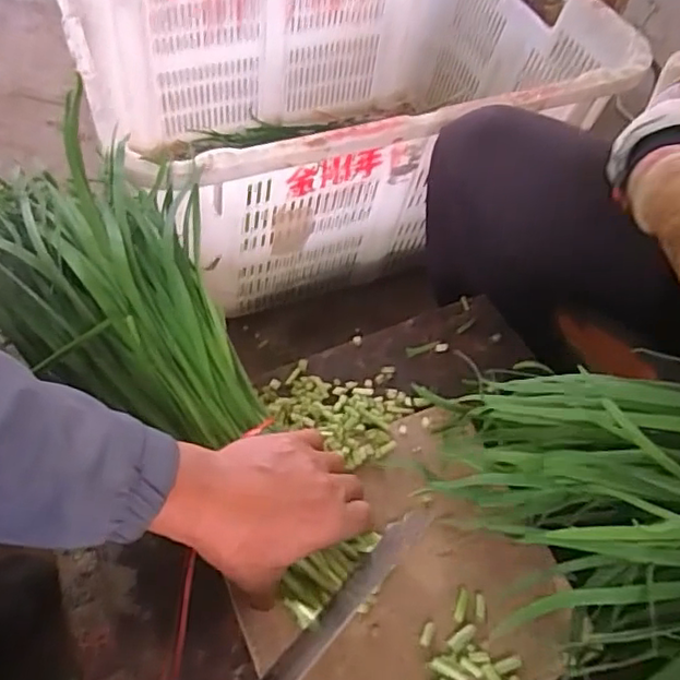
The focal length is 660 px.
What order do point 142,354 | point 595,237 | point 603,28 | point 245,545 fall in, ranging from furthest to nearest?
point 603,28 → point 595,237 → point 142,354 → point 245,545

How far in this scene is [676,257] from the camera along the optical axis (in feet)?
1.556

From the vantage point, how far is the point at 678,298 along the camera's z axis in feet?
2.261

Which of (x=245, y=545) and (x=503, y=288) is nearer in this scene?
(x=245, y=545)

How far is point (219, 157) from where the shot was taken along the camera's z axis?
0.610 meters

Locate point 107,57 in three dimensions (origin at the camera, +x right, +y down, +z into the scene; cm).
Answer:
(-35.1, -42.7, 92.8)

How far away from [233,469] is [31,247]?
0.841 feet

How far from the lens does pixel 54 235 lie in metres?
0.519

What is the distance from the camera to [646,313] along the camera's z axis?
71.2 cm

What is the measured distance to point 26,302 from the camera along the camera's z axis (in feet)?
1.674

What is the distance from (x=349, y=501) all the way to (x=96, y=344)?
0.220 m

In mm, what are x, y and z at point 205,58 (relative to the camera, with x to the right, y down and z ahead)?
(-216, -455, 1007)

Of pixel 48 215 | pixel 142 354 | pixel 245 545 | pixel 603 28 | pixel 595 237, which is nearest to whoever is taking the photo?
pixel 245 545

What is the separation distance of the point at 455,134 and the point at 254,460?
41.4 centimetres

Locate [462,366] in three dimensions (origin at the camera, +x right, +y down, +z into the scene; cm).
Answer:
(11.7, 2.4, 66.0)

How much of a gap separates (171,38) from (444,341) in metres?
0.646

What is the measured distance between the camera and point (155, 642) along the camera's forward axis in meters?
0.488

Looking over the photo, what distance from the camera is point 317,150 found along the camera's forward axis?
644mm

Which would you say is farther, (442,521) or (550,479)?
(442,521)

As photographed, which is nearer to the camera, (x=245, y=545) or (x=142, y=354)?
(x=245, y=545)

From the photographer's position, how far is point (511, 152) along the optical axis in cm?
67.0

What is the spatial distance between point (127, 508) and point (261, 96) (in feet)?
3.026

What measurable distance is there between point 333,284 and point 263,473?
0.567m
